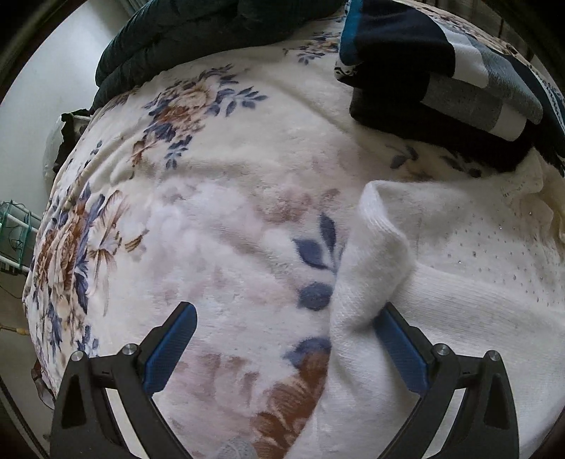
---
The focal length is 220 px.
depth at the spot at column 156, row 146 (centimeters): 19
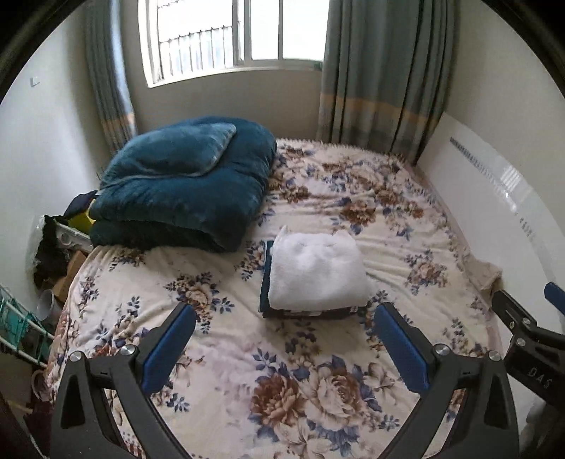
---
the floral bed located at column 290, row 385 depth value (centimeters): 57
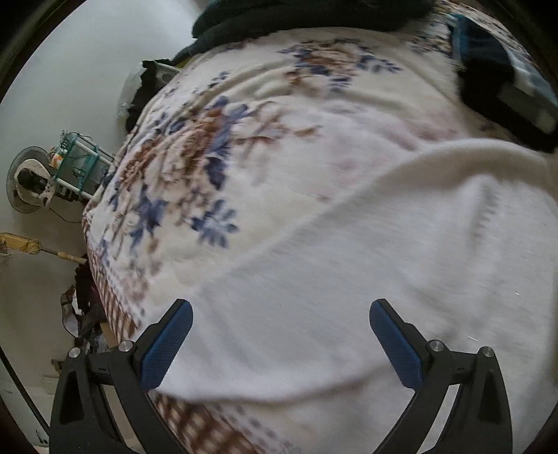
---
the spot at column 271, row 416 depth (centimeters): 14
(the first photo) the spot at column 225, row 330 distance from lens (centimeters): 13
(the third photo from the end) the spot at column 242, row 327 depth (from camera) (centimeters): 12
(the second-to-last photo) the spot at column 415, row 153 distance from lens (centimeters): 148
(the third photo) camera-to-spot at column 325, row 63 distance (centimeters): 24
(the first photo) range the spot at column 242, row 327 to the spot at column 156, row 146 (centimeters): 20
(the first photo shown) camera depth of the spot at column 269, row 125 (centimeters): 16
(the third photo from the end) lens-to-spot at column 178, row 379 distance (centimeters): 12
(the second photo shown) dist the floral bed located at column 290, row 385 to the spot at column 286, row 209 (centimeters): 79
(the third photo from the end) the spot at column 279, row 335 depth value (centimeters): 12
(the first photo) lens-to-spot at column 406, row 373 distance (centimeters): 7
